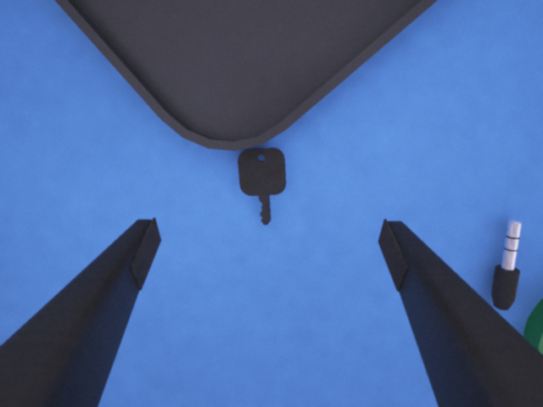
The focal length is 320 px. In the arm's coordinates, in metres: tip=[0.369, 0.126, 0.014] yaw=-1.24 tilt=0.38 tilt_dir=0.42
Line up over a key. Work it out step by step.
Key: pixel (262, 176)
Going straight down, the gripper lands at: (273, 199)
Gap right in the picture: about -0.007 m
Gap up in the picture: about 0.014 m
Picture right, in the arm's axes = (cos(yaw), sin(yaw)) = (cos(-1.24), sin(-1.24)) = (0.325, -0.946)
Picture up, in the arm's axes = (-sin(yaw), cos(yaw)) = (0.946, 0.325)
Move = gap right * picture right + gap up * picture up = -0.007 * (0.325, -0.946) + 0.014 * (0.946, 0.325) = (0.011, 0.011) m
Target = tip + move = (0.369, 0.126) + (0.011, 0.011) = (0.380, 0.137) m
Distance to move = sqrt(0.011^2 + 0.011^2) = 0.016 m
Lined up before the move (within 0.02 m)? 0.016 < 0.02, so yes
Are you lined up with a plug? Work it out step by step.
Plug: pixel (506, 270)
Going straight down, the gripper lands at: (273, 199)
Gap right in the picture: about 0.137 m
Gap up in the picture: about -0.039 m
Picture right, in the arm's axes = (cos(yaw), sin(yaw)) = (cos(-1.24), sin(-1.24)) = (0.325, -0.946)
Picture up, in the arm's axes = (-sin(yaw), cos(yaw)) = (0.946, 0.325)
Move = gap right * picture right + gap up * picture up = 0.137 * (0.325, -0.946) + (-0.039) * (0.946, 0.325) = (0.008, -0.142) m
Target = tip + move = (0.369, 0.126) + (0.008, -0.142) = (0.377, -0.016) m
Distance to move = sqrt(0.008^2 + (-0.142)^2) = 0.142 m
Lined up (within 0.02 m)? 0.142 >= 0.02, so no
